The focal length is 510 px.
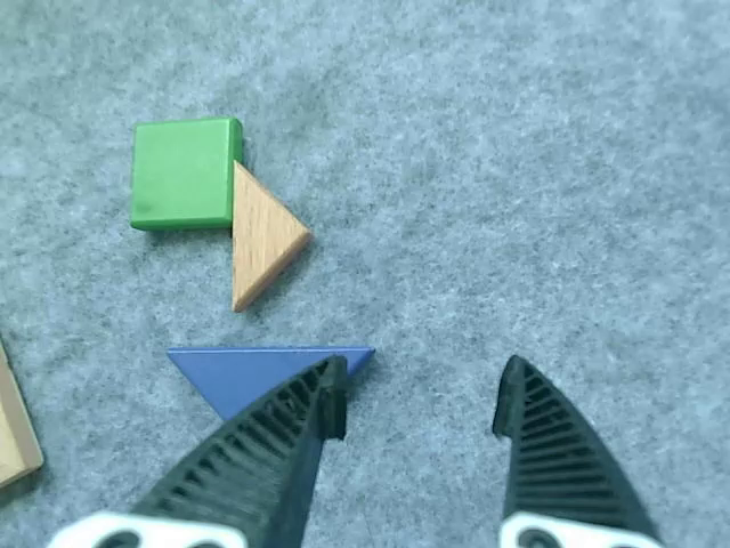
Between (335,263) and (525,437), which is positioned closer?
(525,437)

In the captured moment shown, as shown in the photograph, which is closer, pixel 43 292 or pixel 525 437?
pixel 525 437

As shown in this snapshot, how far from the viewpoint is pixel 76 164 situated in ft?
0.606

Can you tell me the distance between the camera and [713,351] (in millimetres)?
147

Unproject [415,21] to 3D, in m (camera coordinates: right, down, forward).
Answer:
(0.012, -0.084, 0.171)

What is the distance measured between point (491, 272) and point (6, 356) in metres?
0.169

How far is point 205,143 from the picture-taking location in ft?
0.548

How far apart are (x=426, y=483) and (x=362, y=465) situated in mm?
20

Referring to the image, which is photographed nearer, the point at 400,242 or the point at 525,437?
the point at 525,437

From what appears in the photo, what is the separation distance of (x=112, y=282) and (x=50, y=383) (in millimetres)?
40

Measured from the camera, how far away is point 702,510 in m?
0.142

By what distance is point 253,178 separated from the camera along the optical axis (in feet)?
0.538

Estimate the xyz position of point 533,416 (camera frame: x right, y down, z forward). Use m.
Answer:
(0.030, 0.027, 0.100)

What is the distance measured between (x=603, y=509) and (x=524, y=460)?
0.047ft

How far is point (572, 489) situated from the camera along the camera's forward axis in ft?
0.261

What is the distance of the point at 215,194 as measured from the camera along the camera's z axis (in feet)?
0.539

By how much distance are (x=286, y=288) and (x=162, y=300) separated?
0.044 metres

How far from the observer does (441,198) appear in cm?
16.3

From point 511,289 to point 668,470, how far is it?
6.6 cm

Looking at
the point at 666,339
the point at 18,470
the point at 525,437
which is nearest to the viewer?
the point at 525,437

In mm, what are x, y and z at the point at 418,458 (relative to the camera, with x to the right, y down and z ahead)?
(12, 55, 155)

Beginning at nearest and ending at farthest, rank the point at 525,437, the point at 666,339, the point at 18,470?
the point at 525,437, the point at 666,339, the point at 18,470

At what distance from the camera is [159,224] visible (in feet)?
0.549
